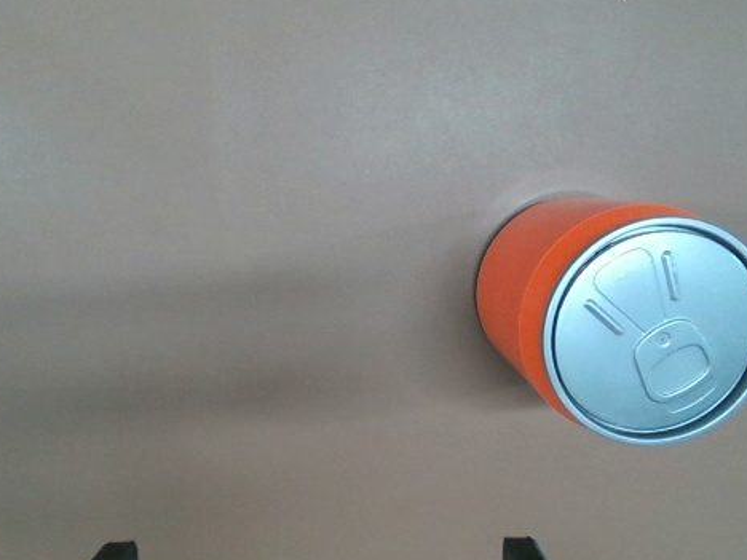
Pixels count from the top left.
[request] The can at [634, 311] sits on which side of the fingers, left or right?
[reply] Right.
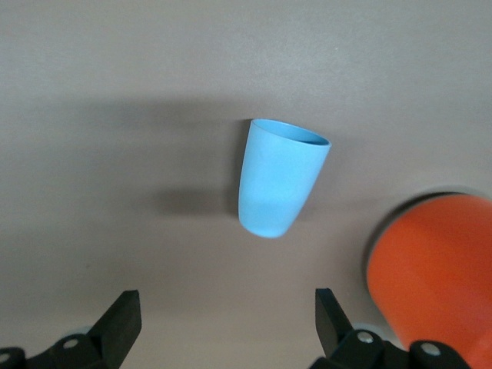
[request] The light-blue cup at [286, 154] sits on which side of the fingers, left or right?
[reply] Right.
